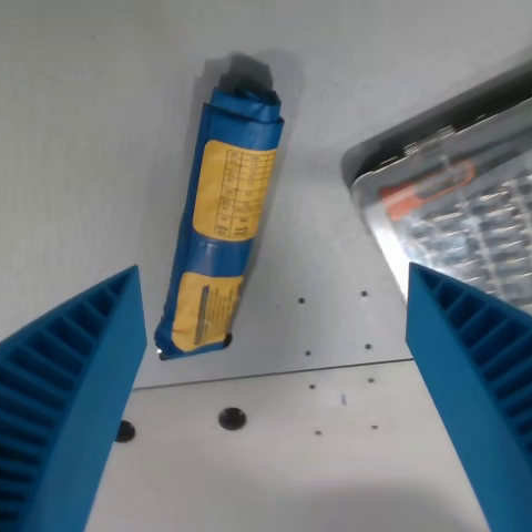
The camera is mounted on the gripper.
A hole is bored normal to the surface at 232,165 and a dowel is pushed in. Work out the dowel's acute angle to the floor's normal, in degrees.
3
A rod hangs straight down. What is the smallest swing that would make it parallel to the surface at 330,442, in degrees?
90
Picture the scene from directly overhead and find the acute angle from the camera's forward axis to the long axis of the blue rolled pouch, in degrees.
14
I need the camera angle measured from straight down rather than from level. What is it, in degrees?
26
